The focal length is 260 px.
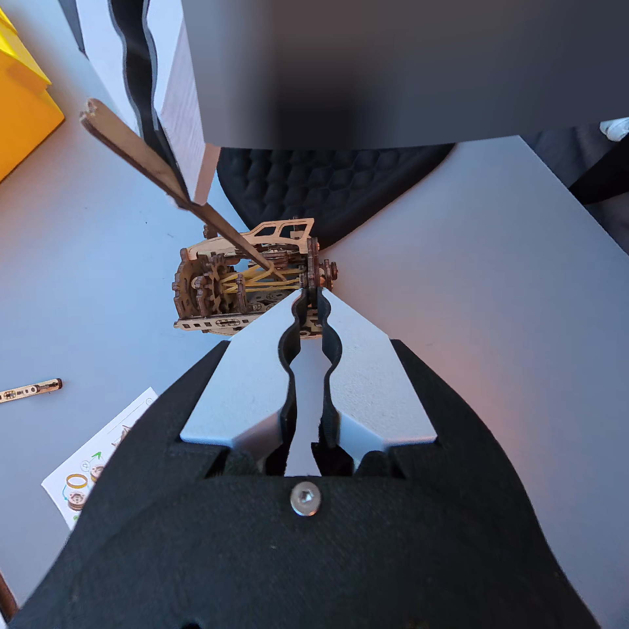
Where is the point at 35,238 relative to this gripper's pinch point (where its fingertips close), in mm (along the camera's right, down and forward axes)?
(-263, -58, 97)

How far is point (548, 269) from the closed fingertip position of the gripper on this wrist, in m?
0.171

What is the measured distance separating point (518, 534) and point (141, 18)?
7.07 inches

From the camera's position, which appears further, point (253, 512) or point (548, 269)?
point (548, 269)

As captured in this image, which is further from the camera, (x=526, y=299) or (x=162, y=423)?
(x=526, y=299)

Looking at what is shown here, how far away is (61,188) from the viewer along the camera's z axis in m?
0.247

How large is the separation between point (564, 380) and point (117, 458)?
0.252 m

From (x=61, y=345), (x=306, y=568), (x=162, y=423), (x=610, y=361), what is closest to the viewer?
(x=306, y=568)

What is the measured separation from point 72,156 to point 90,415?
0.239 meters

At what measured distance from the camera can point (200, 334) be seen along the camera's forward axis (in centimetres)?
22.4

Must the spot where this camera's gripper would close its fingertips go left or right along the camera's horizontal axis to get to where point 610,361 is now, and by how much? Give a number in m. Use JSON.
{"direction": "right", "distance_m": 0.203}

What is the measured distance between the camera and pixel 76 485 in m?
0.237

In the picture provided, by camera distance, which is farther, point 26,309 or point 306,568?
point 26,309

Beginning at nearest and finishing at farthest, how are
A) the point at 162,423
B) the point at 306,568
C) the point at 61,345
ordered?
the point at 306,568
the point at 162,423
the point at 61,345

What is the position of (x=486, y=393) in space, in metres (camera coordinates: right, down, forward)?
(0.125, 0.057, 0.191)

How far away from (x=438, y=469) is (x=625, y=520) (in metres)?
0.240

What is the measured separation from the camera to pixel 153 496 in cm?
5.4

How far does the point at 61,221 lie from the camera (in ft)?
0.807

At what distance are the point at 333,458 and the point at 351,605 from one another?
0.181 metres

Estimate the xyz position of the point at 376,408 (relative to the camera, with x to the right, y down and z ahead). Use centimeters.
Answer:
(1.7, 2.5, 7.1)

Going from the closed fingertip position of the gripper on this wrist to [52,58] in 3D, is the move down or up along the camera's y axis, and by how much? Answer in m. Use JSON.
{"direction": "up", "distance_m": 0.229}

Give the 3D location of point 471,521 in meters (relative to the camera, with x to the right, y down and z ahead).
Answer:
(0.028, 0.037, 0.047)

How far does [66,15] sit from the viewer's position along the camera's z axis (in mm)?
96

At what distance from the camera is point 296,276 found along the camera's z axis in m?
0.163

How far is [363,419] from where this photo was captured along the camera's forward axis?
68 millimetres

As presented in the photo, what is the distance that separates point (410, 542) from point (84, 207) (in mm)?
332

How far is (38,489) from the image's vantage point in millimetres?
242
